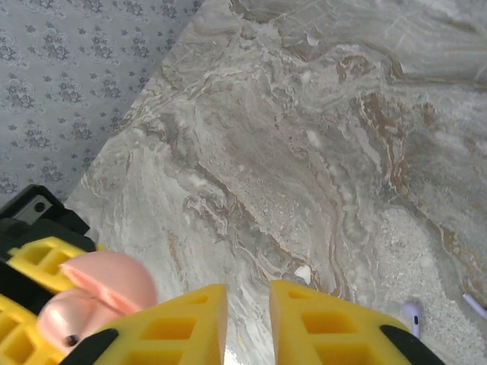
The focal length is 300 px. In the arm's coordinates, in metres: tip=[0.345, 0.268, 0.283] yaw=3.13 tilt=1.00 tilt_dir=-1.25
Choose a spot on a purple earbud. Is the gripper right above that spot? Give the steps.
Purple earbud: pixel (412, 308)
Where the gripper would land: (364, 322)
Gap right in the picture ≈ 0.046 m
Gap up in the picture ≈ 0.010 m
Picture right, in the arm's axes = (cos(yaw), sin(yaw)) = (cos(3.13), sin(3.13)) = (-1.000, 0.012)
Picture up, in the arm's axes = (-sin(yaw), cos(yaw)) = (-0.012, -1.000)
Move = gap right × picture right + gap up × picture up = 0.046 × (-1.000, 0.012) + 0.010 × (-0.012, -1.000) = (-0.046, -0.009) m
New position = tip + move = (0.345, 0.268) + (-0.046, -0.009) = (0.299, 0.259) m
Length of the move = √((-0.046)² + (-0.009)²) = 0.047 m
Lined up (within 0.02 m)? 0.047 ≥ 0.02, so no
